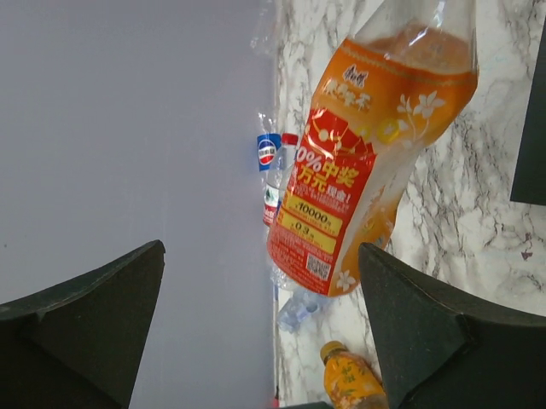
- From the wrist camera, does the orange juice bottle seen at <398, 80> show up left or right of the gripper?
- Right
- how far sideways is the small orange bottle seen at <351, 385> from the tool tip
(in inches)
- Right by 4.1 inches
- Determine the axial distance between the fingertips and the small orange bottle seen at <351, 385>. (in inches)
- 0.7 inches
- Along the tool's pointing axis, how far past the tip is the orange juice bottle seen at <398, 80> (inches)?
- 1.7 inches
